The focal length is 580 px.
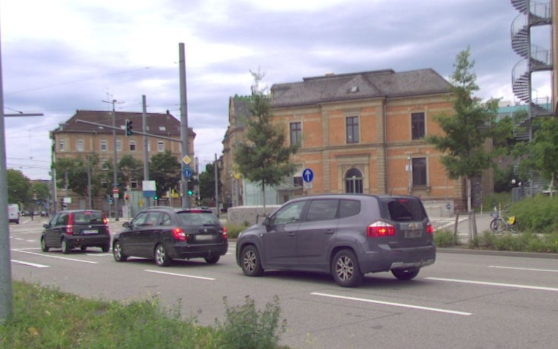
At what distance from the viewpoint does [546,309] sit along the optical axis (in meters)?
7.54

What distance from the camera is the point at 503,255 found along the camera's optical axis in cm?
1638

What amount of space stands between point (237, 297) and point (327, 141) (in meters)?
47.0

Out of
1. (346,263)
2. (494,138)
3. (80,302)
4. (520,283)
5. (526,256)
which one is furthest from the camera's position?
(494,138)

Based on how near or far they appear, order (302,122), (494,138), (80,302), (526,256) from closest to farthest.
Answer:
(80,302), (526,256), (494,138), (302,122)

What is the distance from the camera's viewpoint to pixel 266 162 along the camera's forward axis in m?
26.9

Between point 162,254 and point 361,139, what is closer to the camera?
point 162,254

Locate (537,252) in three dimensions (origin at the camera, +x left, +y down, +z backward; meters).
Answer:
(-7.33, 2.13, -15.85)

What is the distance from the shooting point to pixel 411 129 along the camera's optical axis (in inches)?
2113

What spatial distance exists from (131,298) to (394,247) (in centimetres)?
441

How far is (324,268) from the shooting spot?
10.3m

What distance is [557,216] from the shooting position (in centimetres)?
2174

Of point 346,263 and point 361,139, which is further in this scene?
point 361,139

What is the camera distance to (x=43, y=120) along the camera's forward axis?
32.9 meters

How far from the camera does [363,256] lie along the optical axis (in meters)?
9.63

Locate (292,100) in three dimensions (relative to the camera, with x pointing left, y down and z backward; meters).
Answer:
(-1.52, -7.30, -59.85)

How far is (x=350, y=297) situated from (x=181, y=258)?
6159mm

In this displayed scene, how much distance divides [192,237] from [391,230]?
6.25m

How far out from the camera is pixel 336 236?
10.1 meters

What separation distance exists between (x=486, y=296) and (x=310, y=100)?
5060cm

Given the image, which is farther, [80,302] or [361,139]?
[361,139]

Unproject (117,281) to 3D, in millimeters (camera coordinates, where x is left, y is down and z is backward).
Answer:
(3303, 2168, -12375)

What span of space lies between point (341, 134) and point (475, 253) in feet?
127
